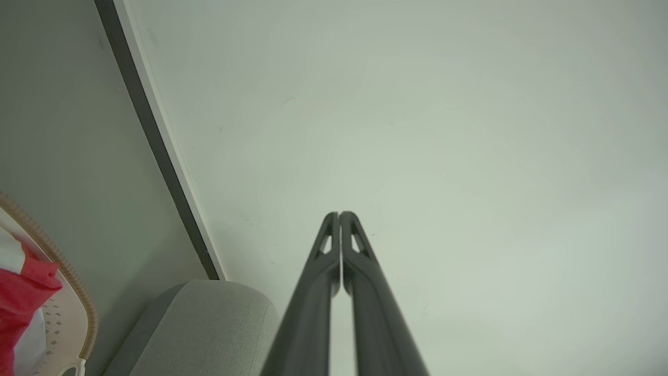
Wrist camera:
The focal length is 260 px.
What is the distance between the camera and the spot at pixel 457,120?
About 59.7 centimetres

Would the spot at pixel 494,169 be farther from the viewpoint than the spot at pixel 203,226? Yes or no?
No

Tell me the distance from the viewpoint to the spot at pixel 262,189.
About 73.0 centimetres

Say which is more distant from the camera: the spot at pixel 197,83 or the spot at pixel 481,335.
The spot at pixel 481,335

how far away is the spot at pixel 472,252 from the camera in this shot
About 83.1 centimetres

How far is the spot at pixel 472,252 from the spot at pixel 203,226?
About 87.5 centimetres

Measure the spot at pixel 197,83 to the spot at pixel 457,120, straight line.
About 60.7 centimetres

